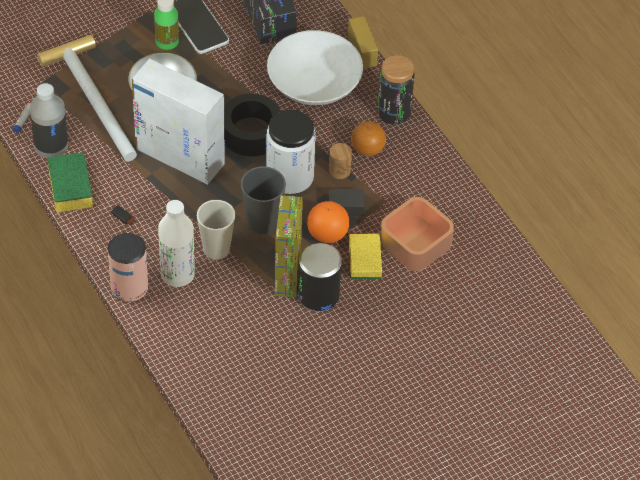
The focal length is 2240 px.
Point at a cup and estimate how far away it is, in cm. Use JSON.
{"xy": [216, 228], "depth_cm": 401.3}
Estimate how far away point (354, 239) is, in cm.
401.4
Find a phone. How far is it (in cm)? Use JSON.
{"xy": [200, 25], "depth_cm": 433.6}
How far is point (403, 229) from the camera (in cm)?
405.8
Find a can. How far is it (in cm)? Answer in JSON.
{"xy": [319, 277], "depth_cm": 386.1}
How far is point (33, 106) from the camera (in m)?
4.05
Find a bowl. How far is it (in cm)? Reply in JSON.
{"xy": [315, 67], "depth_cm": 428.5}
